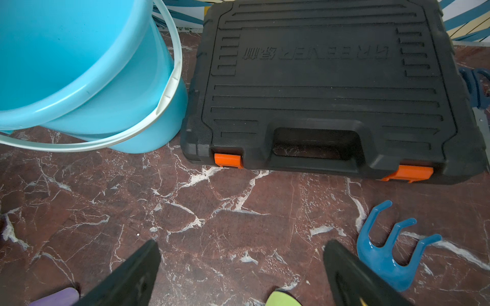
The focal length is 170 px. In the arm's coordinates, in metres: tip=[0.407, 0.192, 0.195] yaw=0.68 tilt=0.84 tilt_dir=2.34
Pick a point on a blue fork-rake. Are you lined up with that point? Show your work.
Blue fork-rake: at (399, 275)
Going straight down, the gripper lands at: (253, 232)
Error right in the image ≈ 0.185 m
Error up in the image ≈ -0.046 m
Image right, in the arm's axes = (cos(yaw), sin(yaw)) = (cos(0.68), sin(0.68)) = (0.778, 0.629)
Image up, in the arm's axes = (-sin(yaw), cos(yaw)) = (-0.629, 0.778)
Move = error right × image right + error up × image up = 0.185 × (0.778, 0.629) + (-0.046) × (-0.629, 0.778) = (0.173, 0.081) m
New position = tip + move = (0.407, 0.192) + (0.173, 0.081) = (0.580, 0.273) m
Distance to move = √(0.173² + 0.081²) = 0.191 m
Lined up (within 0.02 m)? 0.191 ≥ 0.02, so no
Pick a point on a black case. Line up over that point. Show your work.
Black case: at (337, 74)
Going straight down, the gripper lands at: (253, 232)
Error right in the image ≈ 0.122 m
Error up in the image ≈ 0.189 m
Image right, in the arm's axes = (cos(yaw), sin(yaw)) = (cos(0.68), sin(0.68)) = (0.778, 0.629)
Image up, in the arm's axes = (-sin(yaw), cos(yaw)) = (-0.629, 0.778)
Move = error right × image right + error up × image up = 0.122 × (0.778, 0.629) + 0.189 × (-0.629, 0.778) = (-0.024, 0.224) m
New position = tip + move = (0.407, 0.192) + (-0.024, 0.224) = (0.383, 0.416) m
Distance to move = √((-0.024)² + 0.224²) = 0.225 m
Lined up already (within 0.02 m)? 0.225 ≥ 0.02, so no
